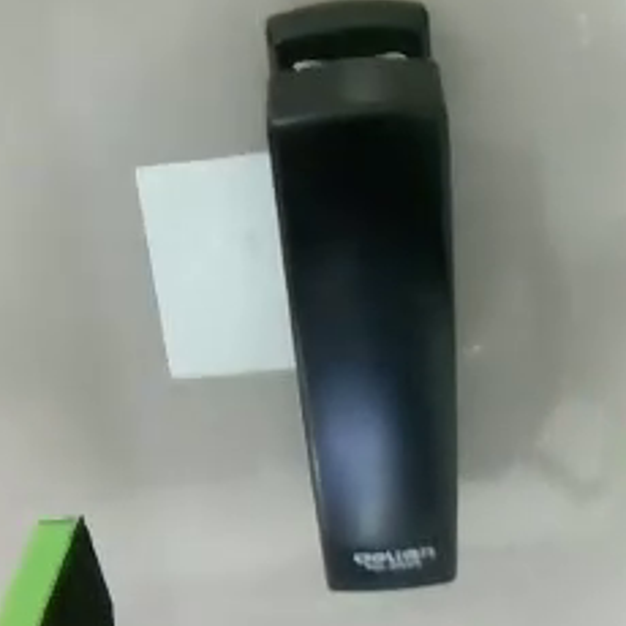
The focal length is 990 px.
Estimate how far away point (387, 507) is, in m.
0.186
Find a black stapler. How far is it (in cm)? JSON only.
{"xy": [363, 292], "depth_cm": 16.6}
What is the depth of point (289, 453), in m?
0.229
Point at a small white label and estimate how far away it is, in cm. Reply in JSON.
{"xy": [208, 268], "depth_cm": 21.7}
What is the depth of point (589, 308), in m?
0.215
